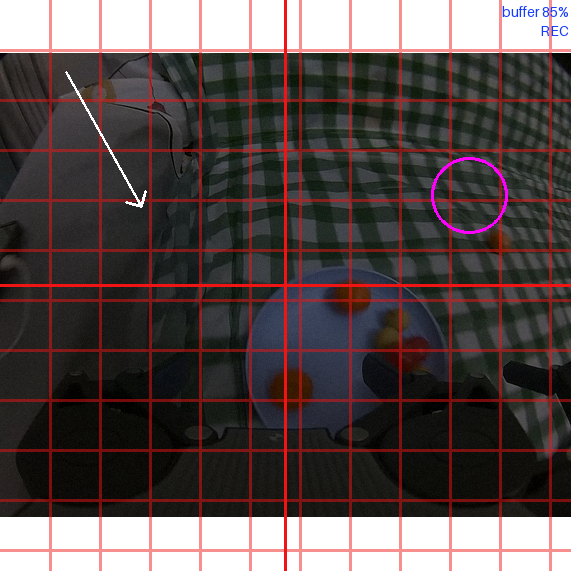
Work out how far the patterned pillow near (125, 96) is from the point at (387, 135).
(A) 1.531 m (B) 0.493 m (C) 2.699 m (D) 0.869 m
B
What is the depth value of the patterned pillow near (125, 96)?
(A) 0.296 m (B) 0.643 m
A
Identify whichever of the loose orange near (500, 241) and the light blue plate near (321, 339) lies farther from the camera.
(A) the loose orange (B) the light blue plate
A
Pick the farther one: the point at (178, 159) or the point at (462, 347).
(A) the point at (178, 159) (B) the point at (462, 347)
A
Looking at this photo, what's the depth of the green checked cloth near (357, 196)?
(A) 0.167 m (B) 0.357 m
B
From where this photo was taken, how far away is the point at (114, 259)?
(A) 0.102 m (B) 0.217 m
B
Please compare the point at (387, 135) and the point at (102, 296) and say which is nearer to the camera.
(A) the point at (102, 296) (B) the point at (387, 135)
A
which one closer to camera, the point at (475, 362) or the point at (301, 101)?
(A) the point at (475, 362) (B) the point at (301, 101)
A
